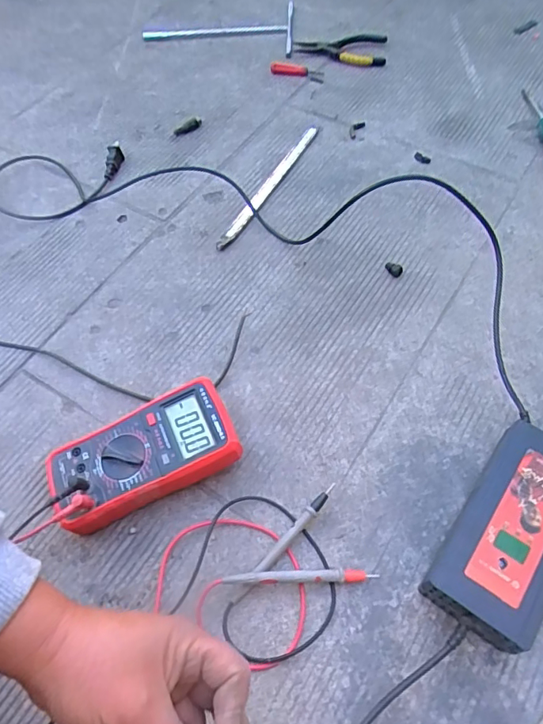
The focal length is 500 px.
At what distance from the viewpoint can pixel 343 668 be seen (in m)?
0.413

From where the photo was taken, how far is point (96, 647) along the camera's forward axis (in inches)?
10.45

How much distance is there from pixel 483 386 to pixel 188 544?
349 mm

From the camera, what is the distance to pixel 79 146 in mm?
754

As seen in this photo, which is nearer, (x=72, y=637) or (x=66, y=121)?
(x=72, y=637)

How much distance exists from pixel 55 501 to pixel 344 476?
0.898 ft

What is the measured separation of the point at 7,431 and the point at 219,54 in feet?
2.478

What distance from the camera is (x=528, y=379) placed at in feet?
1.775

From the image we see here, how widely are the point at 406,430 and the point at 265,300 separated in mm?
230

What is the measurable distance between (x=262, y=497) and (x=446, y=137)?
61.4 cm

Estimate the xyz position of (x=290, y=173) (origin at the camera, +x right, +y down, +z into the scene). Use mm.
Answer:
(29, -278, 729)

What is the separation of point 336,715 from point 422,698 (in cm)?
7.0

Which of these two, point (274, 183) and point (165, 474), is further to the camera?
point (274, 183)

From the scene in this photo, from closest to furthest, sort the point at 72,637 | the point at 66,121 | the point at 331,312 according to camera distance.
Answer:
the point at 72,637
the point at 331,312
the point at 66,121

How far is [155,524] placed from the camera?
0.482 meters

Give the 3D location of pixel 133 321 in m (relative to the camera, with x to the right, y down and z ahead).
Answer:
(-0.168, -0.049, 0.602)

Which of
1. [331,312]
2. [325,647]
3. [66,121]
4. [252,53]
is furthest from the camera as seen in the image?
[252,53]

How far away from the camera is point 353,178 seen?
28.53 inches

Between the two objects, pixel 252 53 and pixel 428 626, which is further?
pixel 252 53

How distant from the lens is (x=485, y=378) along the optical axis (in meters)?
0.544

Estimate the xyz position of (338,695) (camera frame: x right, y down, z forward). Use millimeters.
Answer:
(55, 272, 404)

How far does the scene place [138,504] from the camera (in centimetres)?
46.8

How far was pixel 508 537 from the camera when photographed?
0.407 meters
